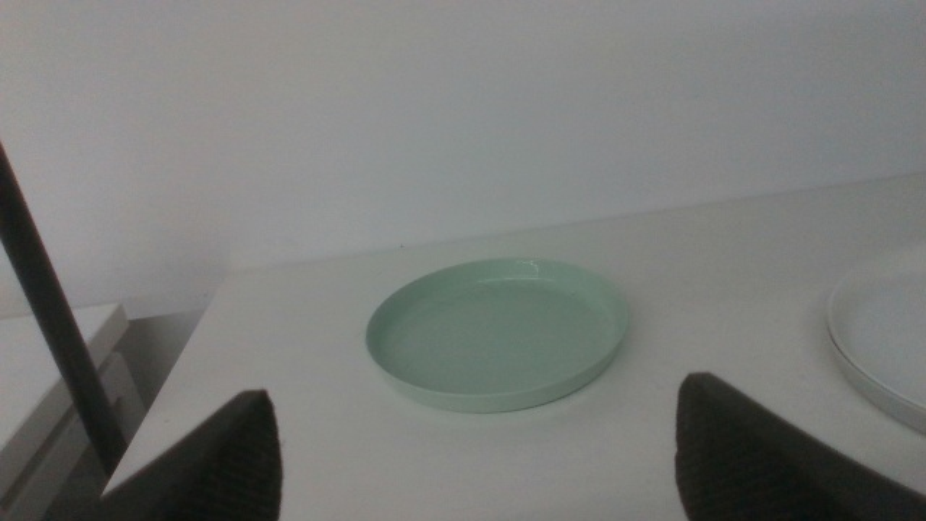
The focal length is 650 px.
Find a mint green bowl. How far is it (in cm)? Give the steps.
Location: (497, 333)
Opposite edges: (366, 335), (621, 335)
Apparent span = 621 - 366 = 255 px
Actual span: about 17.6 cm
Distance = focal length * actual span / apparent span = 650 * 17.6 / 255 = 44.9 cm
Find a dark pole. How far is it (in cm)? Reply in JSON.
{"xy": [23, 246], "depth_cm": 36.9}
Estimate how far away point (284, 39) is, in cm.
54.5
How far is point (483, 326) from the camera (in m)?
0.479
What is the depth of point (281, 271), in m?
0.632
